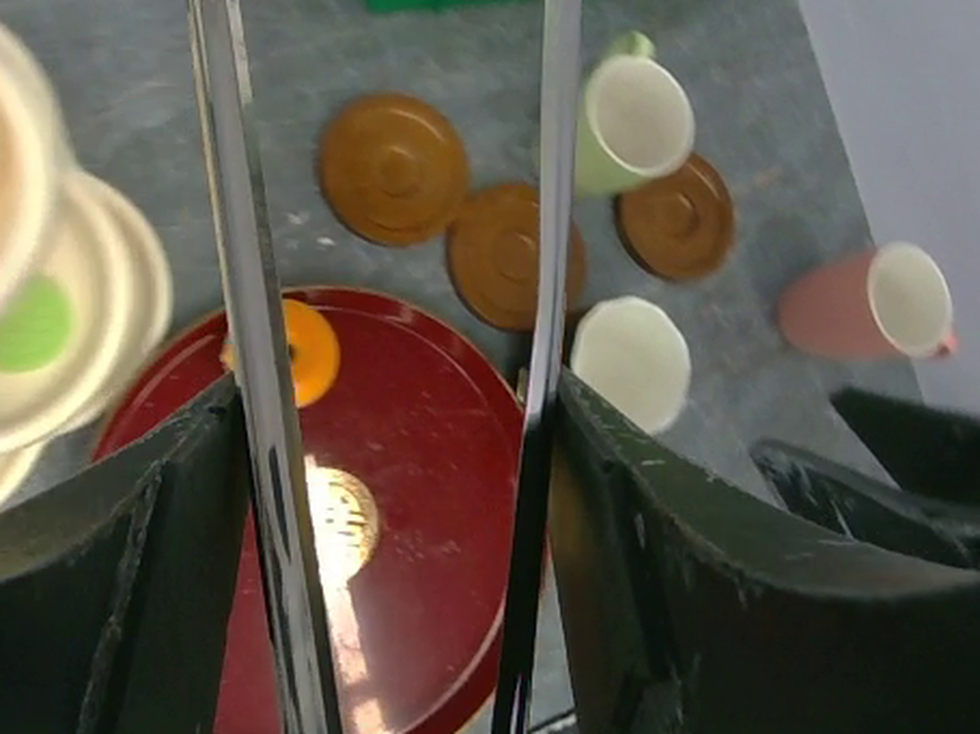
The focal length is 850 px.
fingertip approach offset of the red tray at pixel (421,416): 22 centimetres
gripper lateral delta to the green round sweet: 16 centimetres left
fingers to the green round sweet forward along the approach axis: 14 centimetres
